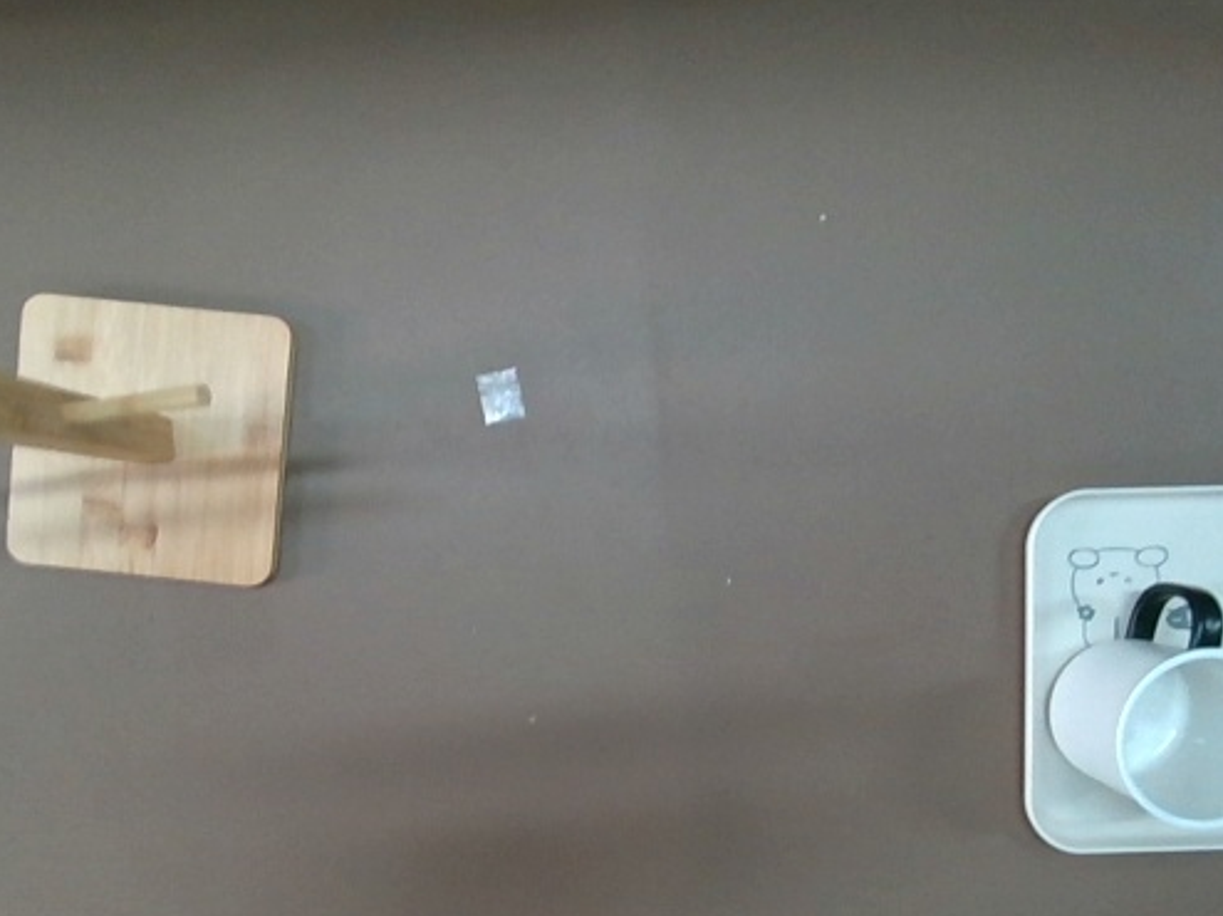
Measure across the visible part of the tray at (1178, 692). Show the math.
Real span ≈ 22.1 cm
Edge pixels: (1178, 488), (1178, 850)
Apparent span = 850 − 488 = 362 px
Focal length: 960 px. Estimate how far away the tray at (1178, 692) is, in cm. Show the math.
Distance from the camera = focal length × real span ÷ apparent span = 960 × 22.1 ÷ 362 = 58.6 cm
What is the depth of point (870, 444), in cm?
57.1
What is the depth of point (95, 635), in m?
0.58
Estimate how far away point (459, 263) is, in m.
0.57
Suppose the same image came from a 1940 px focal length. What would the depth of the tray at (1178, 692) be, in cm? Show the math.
Distance from the camera = focal length × real span ÷ apparent span = 1940 × 22.1 ÷ 362 = 118.4 cm
